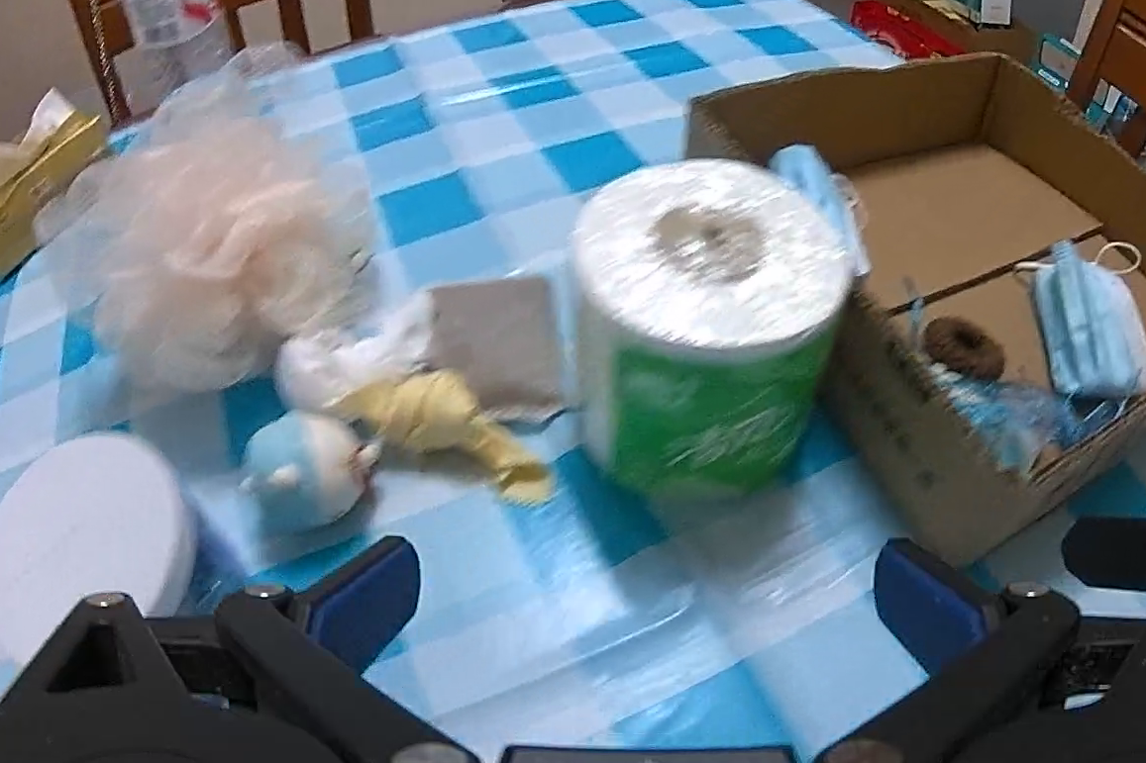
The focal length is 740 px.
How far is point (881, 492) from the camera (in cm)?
30.4
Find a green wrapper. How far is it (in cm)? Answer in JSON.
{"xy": [711, 321], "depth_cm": 23.0}
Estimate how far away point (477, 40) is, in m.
0.57
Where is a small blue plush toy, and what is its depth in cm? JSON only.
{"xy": [305, 464], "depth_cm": 25.8}
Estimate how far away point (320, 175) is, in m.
0.32
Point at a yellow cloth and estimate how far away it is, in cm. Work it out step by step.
Pixel: (449, 420)
Edge pixels: (368, 385), (547, 467)
Size in pixels = sqrt((547 - 368)**2 + (467 - 385)**2) = 197 px
Real size ~ 8.2 cm
Distance from the camera = focal length * real size / size in pixels = 740 * 8.2 / 197 = 30.8 cm
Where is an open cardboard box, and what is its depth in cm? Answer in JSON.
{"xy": [944, 469], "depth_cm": 25.6}
